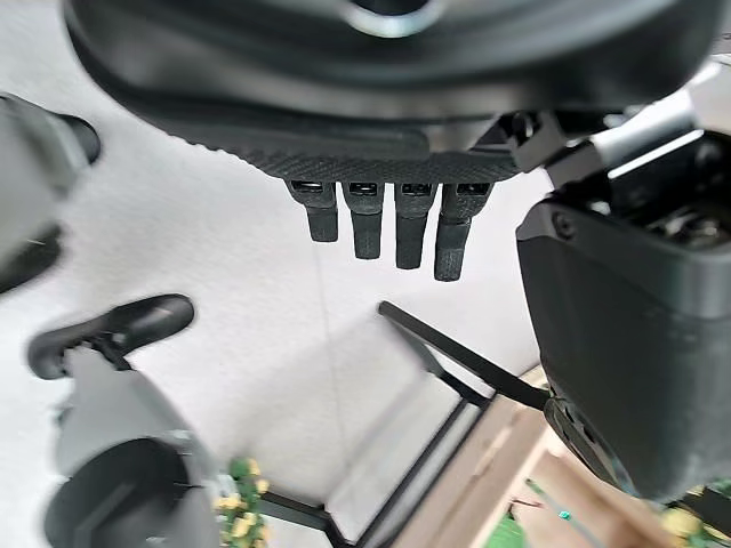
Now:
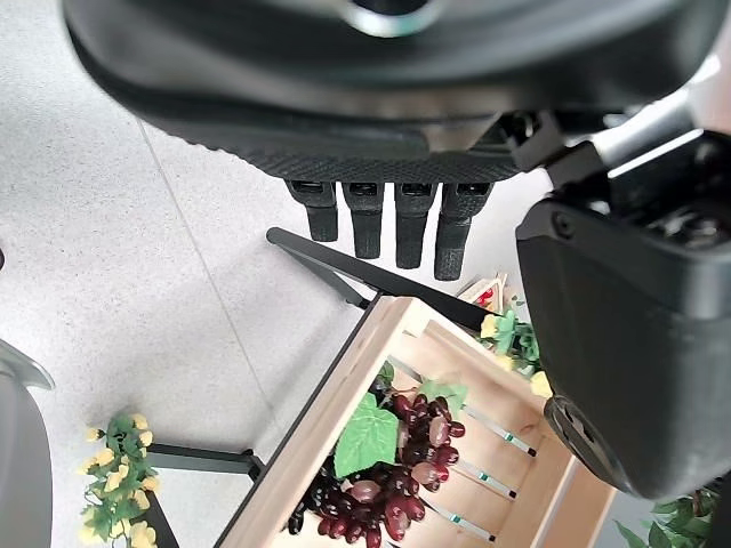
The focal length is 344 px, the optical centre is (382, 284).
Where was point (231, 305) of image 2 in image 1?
[338, 366]
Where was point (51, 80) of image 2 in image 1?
[259, 185]
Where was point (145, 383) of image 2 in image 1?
[262, 429]
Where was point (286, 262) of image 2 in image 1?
[387, 331]
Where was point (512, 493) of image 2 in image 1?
out of view
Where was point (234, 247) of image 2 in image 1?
[352, 316]
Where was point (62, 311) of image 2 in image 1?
[221, 362]
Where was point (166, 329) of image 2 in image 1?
[287, 383]
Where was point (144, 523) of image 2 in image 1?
out of view
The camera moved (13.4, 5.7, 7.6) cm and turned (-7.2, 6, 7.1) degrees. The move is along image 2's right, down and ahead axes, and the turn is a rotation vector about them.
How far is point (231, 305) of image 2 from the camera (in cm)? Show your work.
Match in image 1: (338, 366)
Lens distortion: small
With the camera's turn undone = (338, 366) rotated by (7.2, -6, -7.1) degrees = (310, 329)
Disparity in x = 310 − 231 = 79 px
Pixels from centre = 310 − 382 = -72 px
Depth = (focal length × move right − pixels from centre × move ahead) ÷ disparity = (344 × 13.4 − (-72) × 7.6) ÷ 79 = (4609.6 − (-547.2)) ÷ 79 = 5156.8 ÷ 79 = 65.3 cm
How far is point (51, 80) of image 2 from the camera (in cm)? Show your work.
Match in image 1: (259, 185)
Lens distortion: small
With the camera's turn undone = (259, 185) rotated by (7.2, -6, -7.1) degrees = (195, 150)
Disparity in x = 195 − 51 = 144 px
Pixels from centre = 195 − 382 = -187 px
Depth = (focal length × move right − pixels from centre × move ahead) ÷ disparity = (344 × 13.4 − (-187) × 7.6) ÷ 144 = (4609.6 − (-1421.2)) ÷ 144 = 6030.8 ÷ 144 = 41.9 cm
